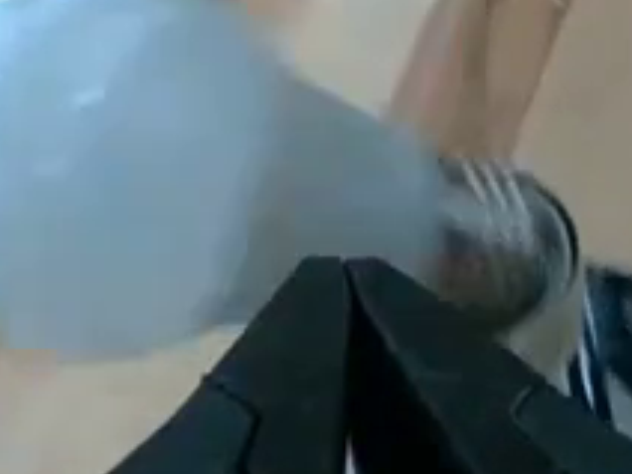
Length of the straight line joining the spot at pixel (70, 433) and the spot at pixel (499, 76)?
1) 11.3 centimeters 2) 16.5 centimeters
2
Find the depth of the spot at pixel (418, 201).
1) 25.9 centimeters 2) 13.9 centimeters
2
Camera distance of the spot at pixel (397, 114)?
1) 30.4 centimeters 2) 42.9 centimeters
1
